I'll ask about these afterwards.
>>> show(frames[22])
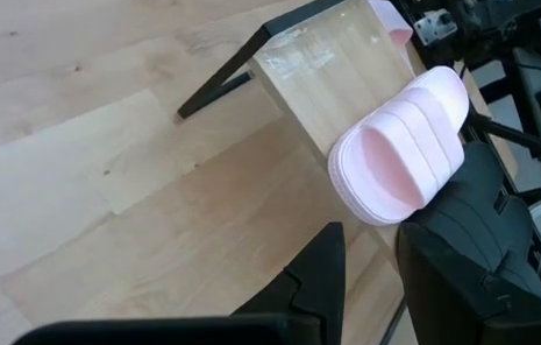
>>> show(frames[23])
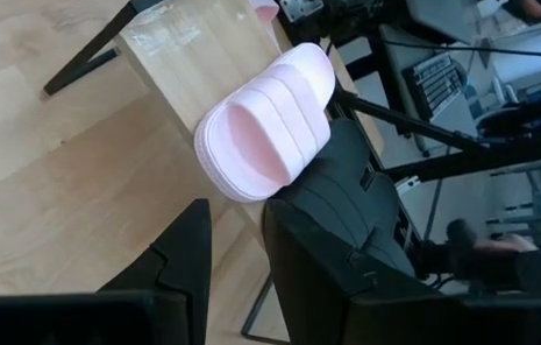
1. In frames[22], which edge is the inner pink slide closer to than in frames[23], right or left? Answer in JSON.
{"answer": "right"}
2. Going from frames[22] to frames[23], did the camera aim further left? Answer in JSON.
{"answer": "no"}
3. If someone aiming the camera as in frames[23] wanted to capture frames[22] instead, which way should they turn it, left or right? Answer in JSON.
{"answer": "left"}
